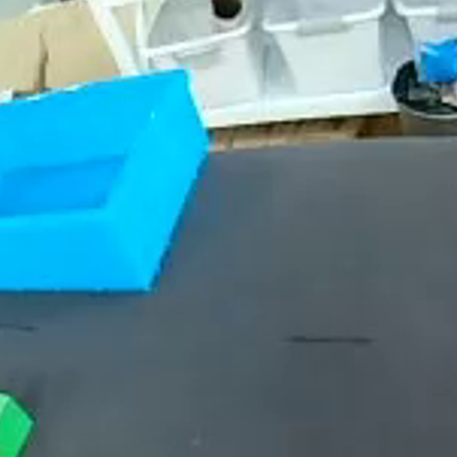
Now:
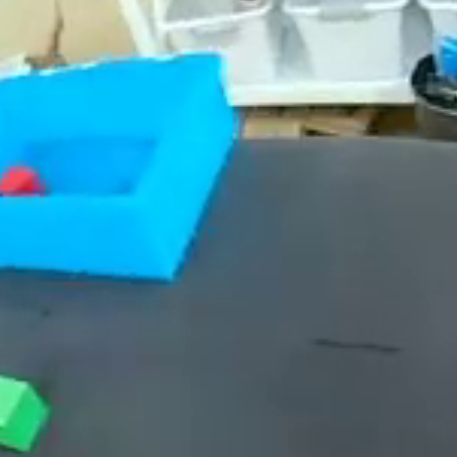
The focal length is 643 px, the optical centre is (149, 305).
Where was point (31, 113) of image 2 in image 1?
[8, 138]
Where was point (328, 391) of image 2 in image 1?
[305, 386]
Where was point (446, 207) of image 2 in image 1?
[417, 199]
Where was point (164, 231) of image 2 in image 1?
[139, 243]
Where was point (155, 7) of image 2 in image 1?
[138, 34]
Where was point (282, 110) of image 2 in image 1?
[269, 128]
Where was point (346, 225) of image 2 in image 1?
[318, 224]
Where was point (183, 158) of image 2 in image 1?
[154, 170]
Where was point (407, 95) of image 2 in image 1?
[389, 103]
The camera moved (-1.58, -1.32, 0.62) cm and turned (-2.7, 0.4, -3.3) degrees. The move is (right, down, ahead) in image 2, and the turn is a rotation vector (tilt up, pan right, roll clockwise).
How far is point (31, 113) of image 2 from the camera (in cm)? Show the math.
Same point in image 1: (8, 138)
Lens distortion: too large to triangulate
Estimated depth ≈ 54.6 cm
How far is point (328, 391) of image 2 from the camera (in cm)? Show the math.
Same point in image 1: (305, 386)
Lens distortion: too large to triangulate
Estimated depth ≈ 31.7 cm
